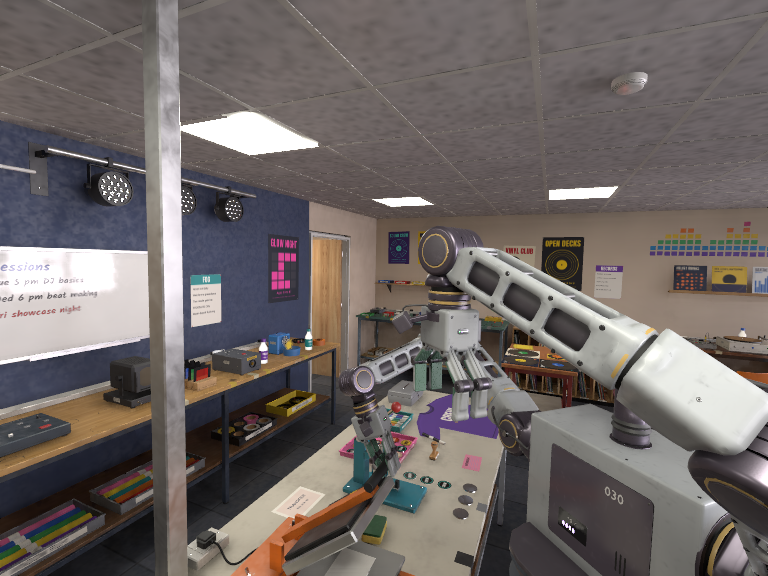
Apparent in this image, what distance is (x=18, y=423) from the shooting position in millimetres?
1742

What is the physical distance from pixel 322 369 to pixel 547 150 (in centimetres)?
428.3

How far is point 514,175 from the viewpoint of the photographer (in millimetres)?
2895

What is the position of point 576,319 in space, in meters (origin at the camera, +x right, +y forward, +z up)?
(0.210, 0.409, -0.034)

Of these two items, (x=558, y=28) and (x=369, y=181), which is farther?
(x=369, y=181)

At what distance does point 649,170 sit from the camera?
8.716ft

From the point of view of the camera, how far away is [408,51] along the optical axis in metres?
1.217

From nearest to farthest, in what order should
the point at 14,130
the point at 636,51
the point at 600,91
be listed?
the point at 636,51
the point at 600,91
the point at 14,130

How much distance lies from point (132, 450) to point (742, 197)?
5.660 meters

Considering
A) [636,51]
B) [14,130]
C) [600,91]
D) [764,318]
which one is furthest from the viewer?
[764,318]

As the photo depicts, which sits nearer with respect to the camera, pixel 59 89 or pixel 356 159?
pixel 59 89

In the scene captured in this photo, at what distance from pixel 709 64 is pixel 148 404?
2977 mm

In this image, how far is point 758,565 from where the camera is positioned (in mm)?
410

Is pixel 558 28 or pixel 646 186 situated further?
pixel 646 186

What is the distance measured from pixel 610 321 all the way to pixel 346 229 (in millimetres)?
4958

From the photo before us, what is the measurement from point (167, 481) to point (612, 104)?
2.093 metres

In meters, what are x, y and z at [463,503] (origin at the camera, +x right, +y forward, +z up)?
(0.299, 1.406, -0.809)

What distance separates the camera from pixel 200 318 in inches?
121.70

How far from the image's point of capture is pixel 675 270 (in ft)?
14.747

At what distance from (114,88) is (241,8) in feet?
2.880

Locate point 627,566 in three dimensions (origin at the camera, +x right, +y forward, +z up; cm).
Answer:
(41.4, 63.6, -47.3)

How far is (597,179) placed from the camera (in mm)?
2969

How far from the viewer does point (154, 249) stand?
957mm
